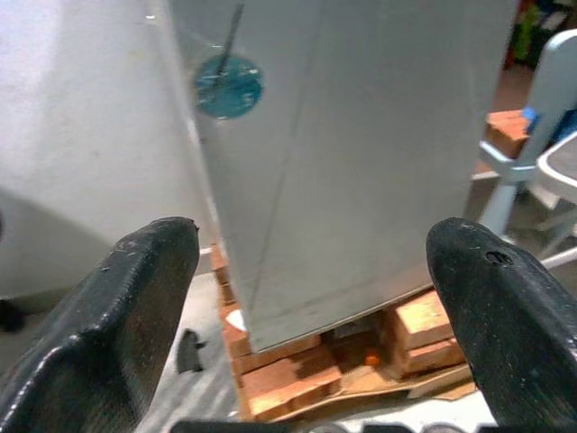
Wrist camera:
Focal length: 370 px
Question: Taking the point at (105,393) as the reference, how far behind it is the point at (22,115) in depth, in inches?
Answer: ~28.1 inches

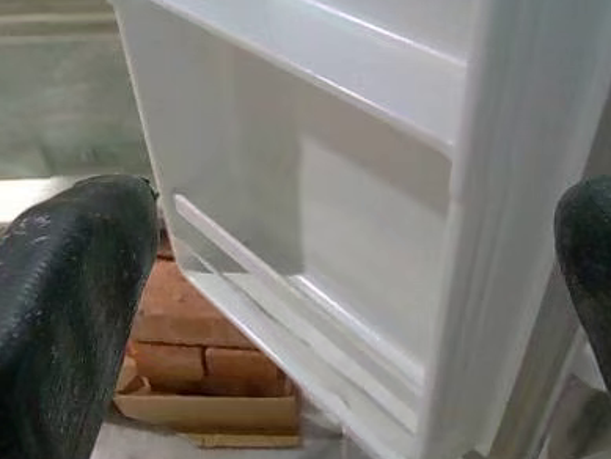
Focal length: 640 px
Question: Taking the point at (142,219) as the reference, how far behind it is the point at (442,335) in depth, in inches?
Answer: ~11.7 inches

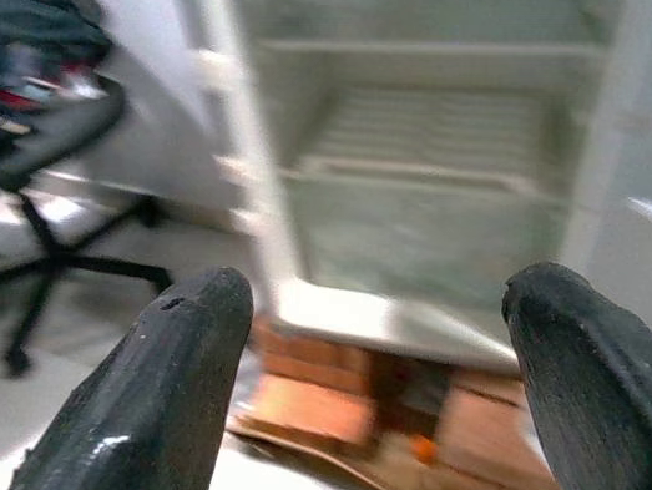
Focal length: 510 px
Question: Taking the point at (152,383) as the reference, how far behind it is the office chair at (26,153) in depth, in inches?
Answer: ~32.4 inches

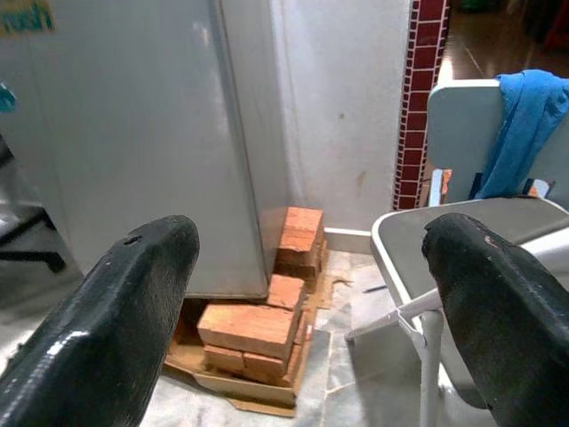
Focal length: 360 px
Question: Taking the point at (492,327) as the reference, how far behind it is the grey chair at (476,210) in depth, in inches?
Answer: ~24.1 inches

